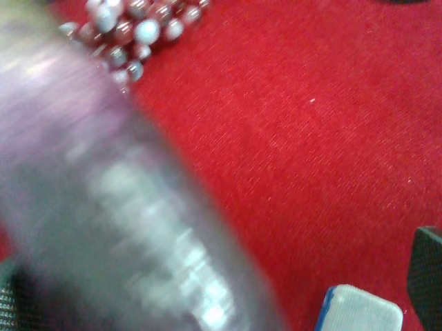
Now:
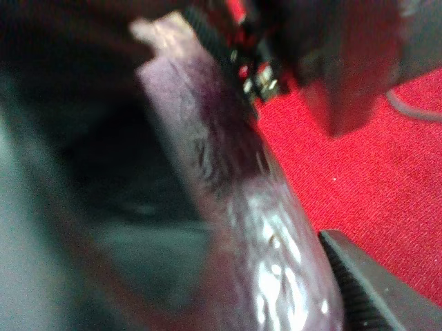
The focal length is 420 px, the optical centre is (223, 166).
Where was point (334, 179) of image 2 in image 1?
[312, 101]
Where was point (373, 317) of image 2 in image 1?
on the gripper
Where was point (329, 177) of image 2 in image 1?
[306, 100]
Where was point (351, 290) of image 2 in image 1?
on the gripper
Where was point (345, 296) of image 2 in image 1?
on the gripper
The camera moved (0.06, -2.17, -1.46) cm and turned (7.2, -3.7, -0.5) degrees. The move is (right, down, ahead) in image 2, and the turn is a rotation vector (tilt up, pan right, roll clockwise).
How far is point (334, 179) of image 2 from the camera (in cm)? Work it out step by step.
Match in image 1: (312, 101)
Lens distortion: small
With the camera's turn undone = (312, 101) rotated by (-7.2, 3.7, 0.5) degrees = (340, 155)
Shift in y = 155 - 179 = -24 px
Pixels from centre = 155 - 166 = -11 px
Depth = (focal length * move down - pixels from centre * move ahead) / shift = (420 * (-2.17) - (-11) * (-1.46)) / (-24) = (-911.4 - 16.06) / (-24) = -927.46 / (-24) = 38.6 cm
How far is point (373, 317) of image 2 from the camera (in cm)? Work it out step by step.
Match in image 1: it moves with the camera, so can't triangulate
Estimated depth ≈ 7.5 cm
